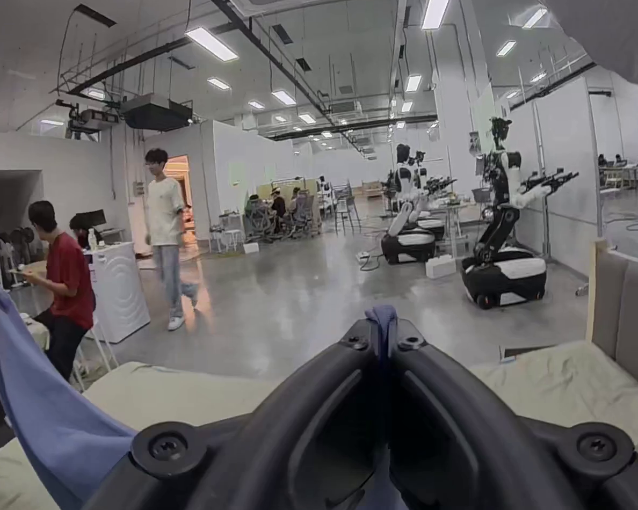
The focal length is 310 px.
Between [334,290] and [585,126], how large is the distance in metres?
3.006

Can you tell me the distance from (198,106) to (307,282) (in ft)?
20.489

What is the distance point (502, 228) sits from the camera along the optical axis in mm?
2161

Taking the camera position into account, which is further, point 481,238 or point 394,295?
point 394,295

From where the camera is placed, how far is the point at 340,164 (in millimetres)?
7251

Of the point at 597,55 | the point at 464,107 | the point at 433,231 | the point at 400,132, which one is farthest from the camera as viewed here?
the point at 400,132

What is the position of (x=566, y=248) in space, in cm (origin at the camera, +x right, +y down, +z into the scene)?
(240.9, 4.4, 234.4)

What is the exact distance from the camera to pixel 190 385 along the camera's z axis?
3.646 feet

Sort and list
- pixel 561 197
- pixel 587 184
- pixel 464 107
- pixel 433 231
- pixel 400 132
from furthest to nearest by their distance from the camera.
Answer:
1. pixel 400 132
2. pixel 464 107
3. pixel 433 231
4. pixel 561 197
5. pixel 587 184

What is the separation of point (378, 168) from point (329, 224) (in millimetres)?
1796

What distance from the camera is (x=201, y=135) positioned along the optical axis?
691.1cm

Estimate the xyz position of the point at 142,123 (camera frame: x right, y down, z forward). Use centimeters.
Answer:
(-440.0, -284.8, 621.4)

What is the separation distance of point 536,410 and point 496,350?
1187 mm

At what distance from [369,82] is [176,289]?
6.662 metres

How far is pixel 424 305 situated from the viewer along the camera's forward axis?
2623 millimetres

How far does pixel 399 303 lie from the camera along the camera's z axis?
278.7 centimetres

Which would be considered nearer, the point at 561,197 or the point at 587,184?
the point at 587,184

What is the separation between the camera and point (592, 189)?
1.726m

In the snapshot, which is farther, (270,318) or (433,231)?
(433,231)

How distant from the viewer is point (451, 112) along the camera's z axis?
16.993 feet

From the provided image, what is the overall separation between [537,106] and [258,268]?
4.618 metres

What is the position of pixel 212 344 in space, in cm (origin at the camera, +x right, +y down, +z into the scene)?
(-92.9, 78.1, 252.5)

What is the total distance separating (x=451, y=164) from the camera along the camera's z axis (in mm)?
5393
